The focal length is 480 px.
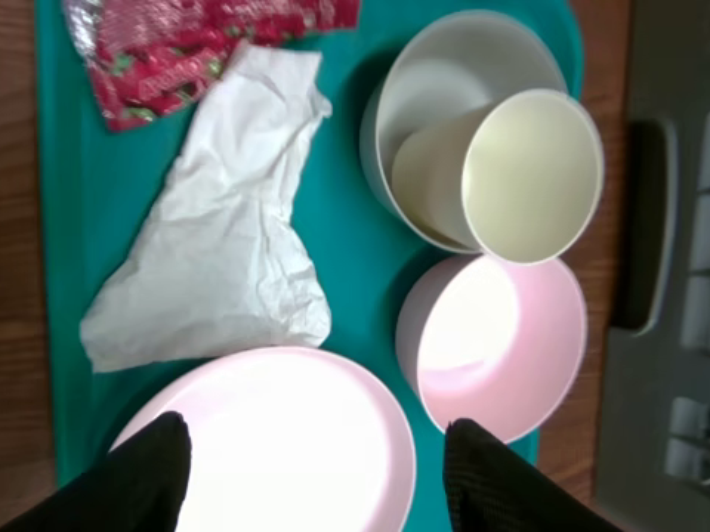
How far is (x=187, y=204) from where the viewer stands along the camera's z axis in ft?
0.712

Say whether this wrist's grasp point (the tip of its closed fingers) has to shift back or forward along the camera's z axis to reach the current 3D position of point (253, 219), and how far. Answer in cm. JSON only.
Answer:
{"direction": "forward", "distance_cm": 14.0}

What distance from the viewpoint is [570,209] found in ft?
0.769

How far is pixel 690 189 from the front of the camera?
324 mm

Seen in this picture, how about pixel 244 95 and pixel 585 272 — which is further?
pixel 585 272

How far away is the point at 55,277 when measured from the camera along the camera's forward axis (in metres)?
0.217

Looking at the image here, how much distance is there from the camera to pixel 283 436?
282 mm

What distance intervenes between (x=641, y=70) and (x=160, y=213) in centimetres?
33.1

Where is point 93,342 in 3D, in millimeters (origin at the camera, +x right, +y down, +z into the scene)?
(-130, 38, 230)

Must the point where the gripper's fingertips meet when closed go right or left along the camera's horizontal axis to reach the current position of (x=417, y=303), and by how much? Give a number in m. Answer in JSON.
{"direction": "right", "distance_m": 0.043}

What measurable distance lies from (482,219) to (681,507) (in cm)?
28.5

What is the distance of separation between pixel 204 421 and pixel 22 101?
0.606 feet

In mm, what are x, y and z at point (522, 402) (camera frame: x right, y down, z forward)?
(106, 87, 312)

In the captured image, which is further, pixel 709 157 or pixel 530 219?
pixel 709 157

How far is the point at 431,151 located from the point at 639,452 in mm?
296

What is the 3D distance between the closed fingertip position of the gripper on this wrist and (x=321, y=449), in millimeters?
216

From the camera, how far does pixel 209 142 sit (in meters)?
0.212

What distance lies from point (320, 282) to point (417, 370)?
73 mm

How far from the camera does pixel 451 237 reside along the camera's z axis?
0.241 metres

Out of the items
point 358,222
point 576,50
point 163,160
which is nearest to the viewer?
point 163,160

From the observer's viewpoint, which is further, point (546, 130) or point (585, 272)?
point (585, 272)

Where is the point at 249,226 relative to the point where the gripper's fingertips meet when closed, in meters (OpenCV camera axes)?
(-0.045, -0.053, 0.141)

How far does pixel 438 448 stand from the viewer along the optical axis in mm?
338

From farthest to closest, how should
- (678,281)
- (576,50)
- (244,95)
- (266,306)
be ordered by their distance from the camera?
(678,281) → (576,50) → (266,306) → (244,95)

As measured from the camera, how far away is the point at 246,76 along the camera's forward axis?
21.0 centimetres

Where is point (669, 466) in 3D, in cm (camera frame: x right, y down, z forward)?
(22.1, 14.2, 35.3)

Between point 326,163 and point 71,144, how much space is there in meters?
0.129
